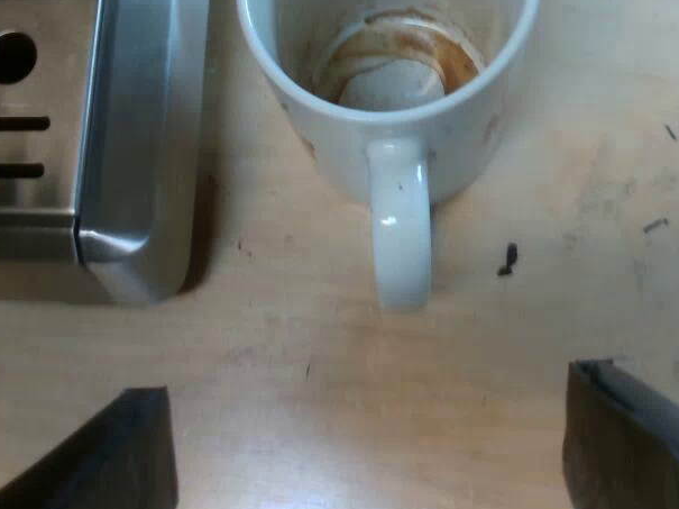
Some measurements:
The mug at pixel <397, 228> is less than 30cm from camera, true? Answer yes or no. yes
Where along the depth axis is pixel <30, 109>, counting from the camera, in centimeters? 23.2cm
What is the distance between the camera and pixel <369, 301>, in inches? 10.4in
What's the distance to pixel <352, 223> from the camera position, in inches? 10.7in
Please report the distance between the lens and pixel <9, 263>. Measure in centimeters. 23.0cm
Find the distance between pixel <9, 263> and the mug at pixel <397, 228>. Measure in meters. 0.132m
